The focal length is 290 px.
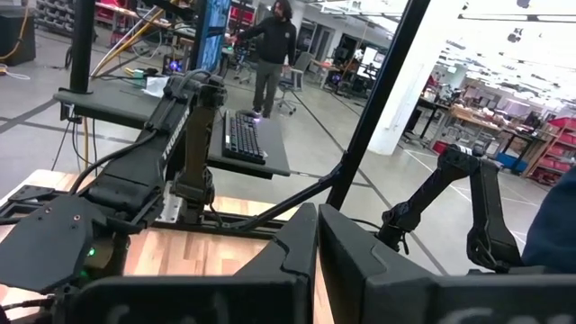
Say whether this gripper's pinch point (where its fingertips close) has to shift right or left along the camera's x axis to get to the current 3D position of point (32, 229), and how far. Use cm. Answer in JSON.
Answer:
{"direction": "left", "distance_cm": 23.6}

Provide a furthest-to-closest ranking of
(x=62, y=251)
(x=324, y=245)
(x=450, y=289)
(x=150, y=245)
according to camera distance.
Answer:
(x=150, y=245), (x=62, y=251), (x=324, y=245), (x=450, y=289)

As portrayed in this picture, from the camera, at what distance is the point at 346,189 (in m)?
0.782

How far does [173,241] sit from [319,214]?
732mm

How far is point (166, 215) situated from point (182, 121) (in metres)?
0.411

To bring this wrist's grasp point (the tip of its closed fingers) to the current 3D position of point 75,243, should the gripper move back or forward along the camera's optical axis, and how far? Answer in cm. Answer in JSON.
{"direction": "forward", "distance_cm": 14.4}

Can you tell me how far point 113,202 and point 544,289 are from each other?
1.238 ft

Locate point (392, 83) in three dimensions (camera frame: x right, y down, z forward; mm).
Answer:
(221, -177, 631)

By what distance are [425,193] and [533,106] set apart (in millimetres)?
5880

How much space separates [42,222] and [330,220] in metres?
0.290

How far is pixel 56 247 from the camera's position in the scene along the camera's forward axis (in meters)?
0.248

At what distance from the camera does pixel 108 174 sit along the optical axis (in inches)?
13.95

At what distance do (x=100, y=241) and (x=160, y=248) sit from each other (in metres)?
0.435

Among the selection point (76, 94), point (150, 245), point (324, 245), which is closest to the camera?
point (324, 245)

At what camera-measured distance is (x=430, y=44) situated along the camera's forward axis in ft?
12.571

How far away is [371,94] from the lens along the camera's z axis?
0.660 metres

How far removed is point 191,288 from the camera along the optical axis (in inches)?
1.36

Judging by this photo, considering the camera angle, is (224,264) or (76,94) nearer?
(224,264)

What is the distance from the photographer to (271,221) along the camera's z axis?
0.879 m

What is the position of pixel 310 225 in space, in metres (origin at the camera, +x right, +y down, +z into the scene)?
(0.006, 0.017, 0.084)

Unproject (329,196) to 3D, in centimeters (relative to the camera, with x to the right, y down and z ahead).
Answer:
(10.7, 8.7, 80.2)

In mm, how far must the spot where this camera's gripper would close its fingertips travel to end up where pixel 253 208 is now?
844

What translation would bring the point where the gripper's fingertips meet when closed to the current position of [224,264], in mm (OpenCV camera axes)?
(-174, 226, 609)

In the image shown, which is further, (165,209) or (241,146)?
(241,146)

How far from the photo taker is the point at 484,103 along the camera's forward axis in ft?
16.984

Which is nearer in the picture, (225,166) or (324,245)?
(324,245)

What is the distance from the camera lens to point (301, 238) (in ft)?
0.248
